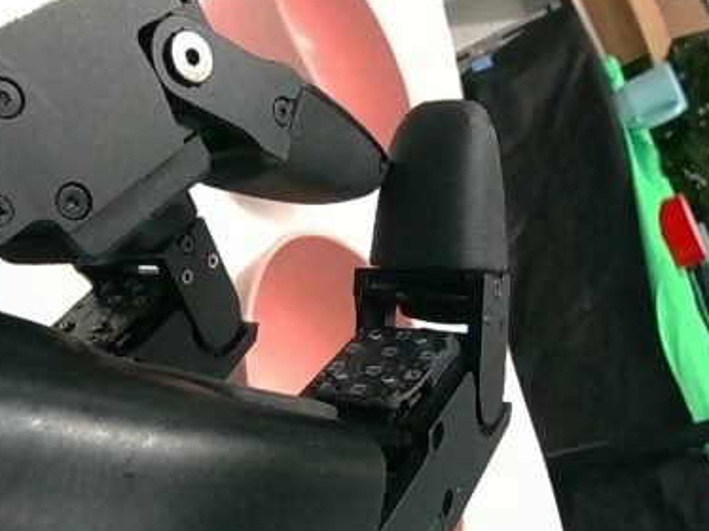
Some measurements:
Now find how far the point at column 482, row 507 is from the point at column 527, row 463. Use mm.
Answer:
119 millimetres
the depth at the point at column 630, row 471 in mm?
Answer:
883 millimetres
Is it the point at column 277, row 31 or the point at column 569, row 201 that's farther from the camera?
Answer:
the point at column 569, row 201
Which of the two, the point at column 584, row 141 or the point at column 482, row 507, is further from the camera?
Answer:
the point at column 584, row 141
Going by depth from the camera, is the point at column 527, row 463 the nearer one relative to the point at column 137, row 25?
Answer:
no
